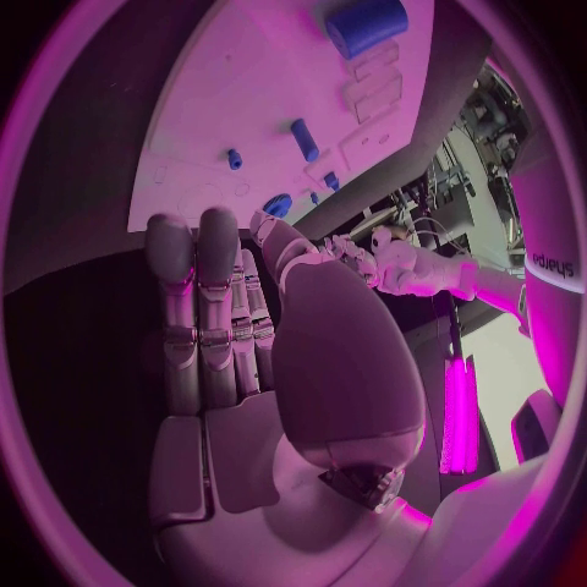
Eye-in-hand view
I wonder if the board at (245, 110) is further away from the camera than the spot at (245, 201). It may not be in the frame, in which case answer unknown.
no
